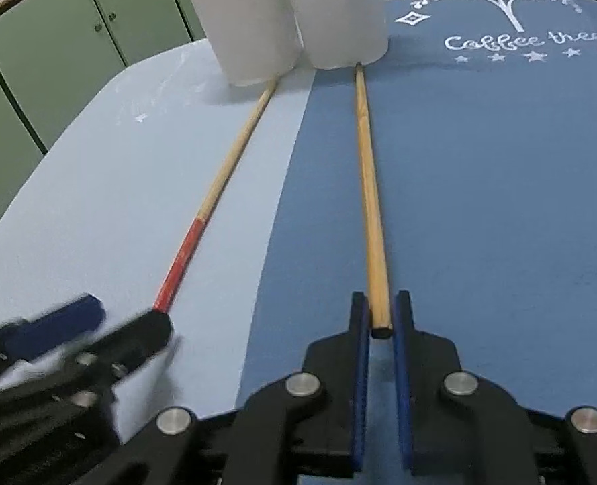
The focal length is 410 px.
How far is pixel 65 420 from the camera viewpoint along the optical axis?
93mm

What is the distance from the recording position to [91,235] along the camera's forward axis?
0.260m

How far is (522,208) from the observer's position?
0.535ft

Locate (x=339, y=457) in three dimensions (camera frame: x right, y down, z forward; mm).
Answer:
(6, 38, 66)

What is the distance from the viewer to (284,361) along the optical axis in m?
0.157

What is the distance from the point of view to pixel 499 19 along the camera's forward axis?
0.288 metres

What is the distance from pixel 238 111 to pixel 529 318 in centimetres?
25.0

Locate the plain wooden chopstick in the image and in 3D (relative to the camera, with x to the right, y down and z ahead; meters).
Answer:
(369, 182), at (0.033, -0.028, 0.188)

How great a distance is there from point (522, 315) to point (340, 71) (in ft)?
0.770

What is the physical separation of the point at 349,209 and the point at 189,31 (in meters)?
1.975

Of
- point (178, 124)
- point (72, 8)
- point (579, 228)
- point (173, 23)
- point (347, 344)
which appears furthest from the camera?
point (173, 23)

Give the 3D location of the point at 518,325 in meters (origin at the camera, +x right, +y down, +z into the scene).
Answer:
(0.078, 0.032, 0.132)

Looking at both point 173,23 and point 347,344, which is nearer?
point 347,344

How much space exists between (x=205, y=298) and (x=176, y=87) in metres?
0.272

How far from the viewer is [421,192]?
190 mm

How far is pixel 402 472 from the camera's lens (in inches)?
4.54

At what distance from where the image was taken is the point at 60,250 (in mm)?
264

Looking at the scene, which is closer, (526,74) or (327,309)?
(327,309)
